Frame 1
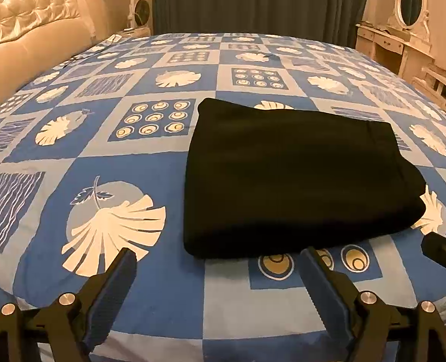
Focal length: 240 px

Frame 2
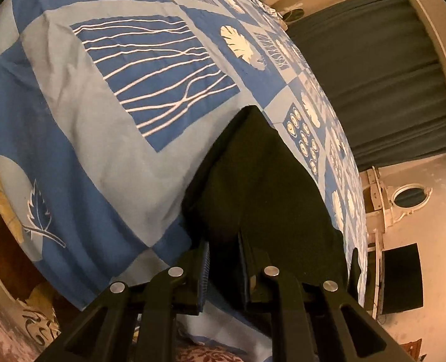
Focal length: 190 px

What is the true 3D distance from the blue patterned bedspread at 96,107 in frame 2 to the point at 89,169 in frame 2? ~1.6 in
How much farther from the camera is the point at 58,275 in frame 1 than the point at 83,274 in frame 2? 4.4 in
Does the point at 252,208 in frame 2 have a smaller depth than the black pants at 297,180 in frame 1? yes
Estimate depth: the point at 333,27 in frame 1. ~91.1 in
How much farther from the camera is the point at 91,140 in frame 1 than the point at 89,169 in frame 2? 11.4 in
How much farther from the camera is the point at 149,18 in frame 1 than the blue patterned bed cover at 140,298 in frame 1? ~80.1 in
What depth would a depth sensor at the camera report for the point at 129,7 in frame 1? ~73.8 in
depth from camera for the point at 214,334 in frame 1 ~6.4 in
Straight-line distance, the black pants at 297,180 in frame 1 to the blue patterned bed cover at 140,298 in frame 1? ~7.4 in
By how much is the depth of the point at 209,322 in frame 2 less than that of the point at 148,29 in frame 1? 66.2 in
